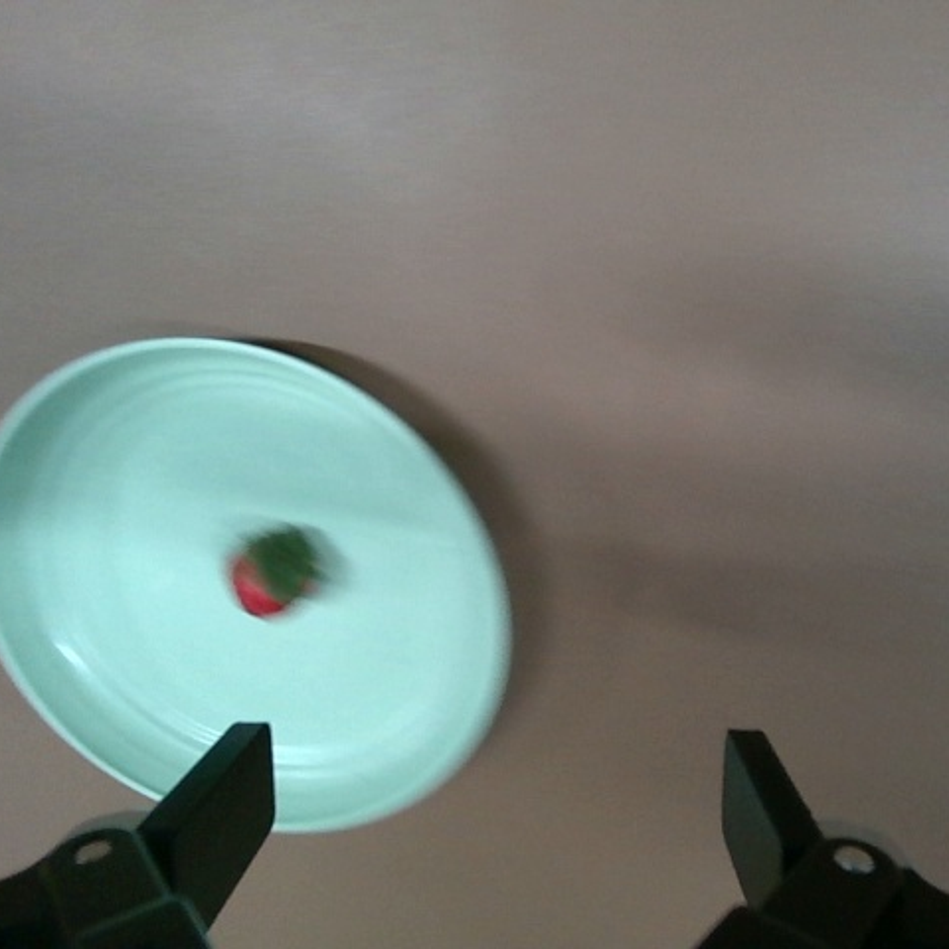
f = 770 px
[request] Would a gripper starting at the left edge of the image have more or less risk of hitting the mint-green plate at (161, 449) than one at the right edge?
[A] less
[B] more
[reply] [B] more
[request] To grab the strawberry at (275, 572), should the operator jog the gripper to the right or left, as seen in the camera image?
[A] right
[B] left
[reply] [B] left
